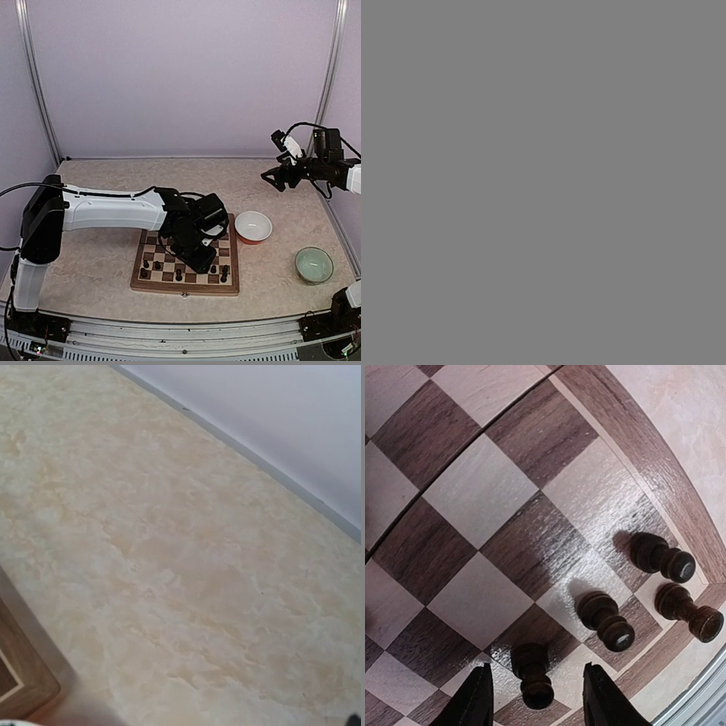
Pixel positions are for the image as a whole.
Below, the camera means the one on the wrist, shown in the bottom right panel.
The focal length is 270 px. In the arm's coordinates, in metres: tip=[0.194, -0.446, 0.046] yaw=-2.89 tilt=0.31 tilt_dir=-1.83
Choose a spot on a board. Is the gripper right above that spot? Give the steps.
Board: pixel (481, 501)
Going straight down, the gripper lands at: (537, 677)
Gap right in the image ≈ -0.017 m
Gap up in the image ≈ 0.067 m
Image right, in the arm's axes = (cos(yaw), sin(yaw)) = (cos(-2.89), sin(-2.89)) = (-0.969, -0.249)
Image up, in the arm's axes = (-sin(yaw), cos(yaw)) = (0.249, -0.969)
Move = gap right * image right + gap up * image up = -0.017 * (-0.969, -0.249) + 0.067 * (0.249, -0.969) = (0.033, -0.061) m
Goal = tip + move = (0.194, -0.446) + (0.033, -0.061) = (0.227, -0.507) m
Length of the move = sqrt(0.033^2 + (-0.061)^2) = 0.069 m
Lined up (within 0.02 m)? 0.069 >= 0.02, so no
